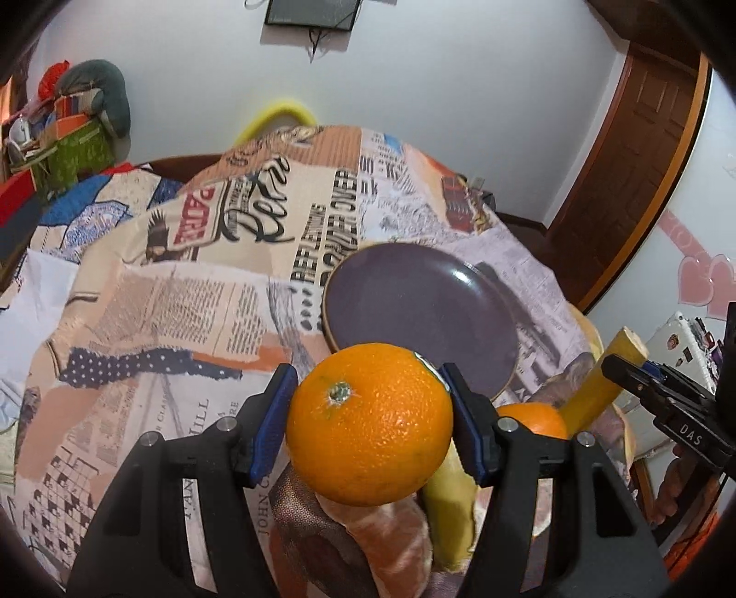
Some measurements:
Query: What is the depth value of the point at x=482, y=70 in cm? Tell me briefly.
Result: Around 110.0 cm.
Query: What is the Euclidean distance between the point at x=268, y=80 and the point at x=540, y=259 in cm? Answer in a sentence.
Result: I get 206.4 cm.
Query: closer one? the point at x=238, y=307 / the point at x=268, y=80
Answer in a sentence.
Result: The point at x=238, y=307 is nearer.
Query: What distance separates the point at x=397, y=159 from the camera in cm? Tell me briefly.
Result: Estimated at 58.0 cm.
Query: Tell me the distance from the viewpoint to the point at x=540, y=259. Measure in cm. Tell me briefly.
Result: About 180.3 cm.
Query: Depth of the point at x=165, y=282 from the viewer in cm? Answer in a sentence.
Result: The camera is 21.5 cm from the point at x=165, y=282.
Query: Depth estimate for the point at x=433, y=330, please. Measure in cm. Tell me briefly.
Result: 26.1 cm or so.
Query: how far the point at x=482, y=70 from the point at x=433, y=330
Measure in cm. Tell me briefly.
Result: Just about 163.7 cm.
